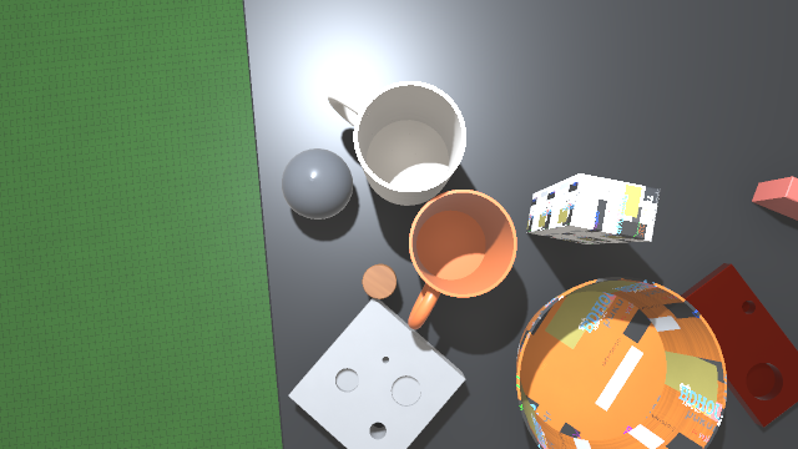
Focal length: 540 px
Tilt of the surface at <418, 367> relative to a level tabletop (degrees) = 0
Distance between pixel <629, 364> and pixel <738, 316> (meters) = 0.101
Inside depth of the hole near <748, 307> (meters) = 0.008
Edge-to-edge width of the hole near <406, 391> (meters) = 0.025
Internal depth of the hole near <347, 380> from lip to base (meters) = 0.005
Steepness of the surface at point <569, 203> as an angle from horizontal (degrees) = 89
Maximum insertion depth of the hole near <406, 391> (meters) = 0.003
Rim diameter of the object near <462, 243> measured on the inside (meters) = 0.073
